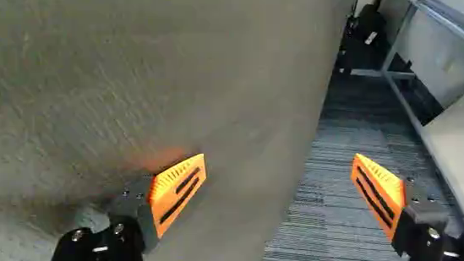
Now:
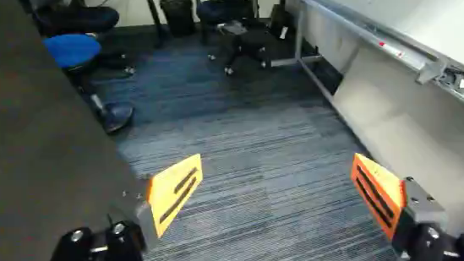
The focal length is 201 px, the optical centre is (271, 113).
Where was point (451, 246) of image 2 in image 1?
on the gripper
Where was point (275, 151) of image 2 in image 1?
[342, 176]
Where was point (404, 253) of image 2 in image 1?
on the gripper
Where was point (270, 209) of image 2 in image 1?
[326, 243]
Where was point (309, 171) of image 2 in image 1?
hidden
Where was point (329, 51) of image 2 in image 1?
[427, 70]
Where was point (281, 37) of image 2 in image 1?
[367, 42]
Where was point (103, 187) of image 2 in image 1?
hidden
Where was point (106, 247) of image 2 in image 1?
on the gripper
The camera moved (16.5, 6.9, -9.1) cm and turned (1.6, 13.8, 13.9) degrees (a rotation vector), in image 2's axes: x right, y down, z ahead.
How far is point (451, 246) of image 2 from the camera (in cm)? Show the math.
Match in image 1: it moves with the camera, so can't triangulate
Depth by eye ≈ 10.1 cm
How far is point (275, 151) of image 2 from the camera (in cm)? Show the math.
Match in image 1: (342, 176)
Lens distortion: small
With the camera's turn undone = (342, 176) rotated by (-1.6, -13.8, -13.9) degrees = (304, 166)
Parallax in x = 304 − 275 = 29 px
Pixels from centre = 304 − 271 = 33 px
Depth = (focal length × move right − pixels from centre × move ahead) / parallax = (201 × 16.5 − 33 × (-9.1)) / 29 = (3316.5 − (-300.3)) / 29 = 3616.8 / 29 = 124.7 cm
